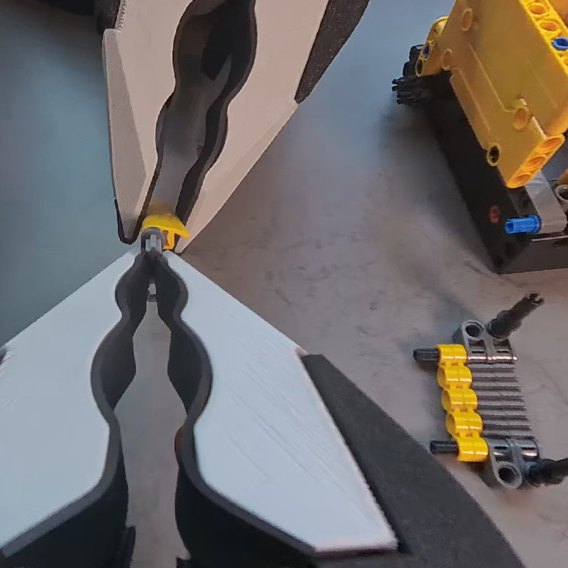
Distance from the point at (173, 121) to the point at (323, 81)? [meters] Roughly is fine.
0.08 meters

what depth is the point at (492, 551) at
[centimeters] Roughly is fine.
7 centimeters

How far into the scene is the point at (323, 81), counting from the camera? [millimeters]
263 millimeters

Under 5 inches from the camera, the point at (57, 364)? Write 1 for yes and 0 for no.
1

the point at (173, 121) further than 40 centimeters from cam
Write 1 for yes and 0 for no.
0

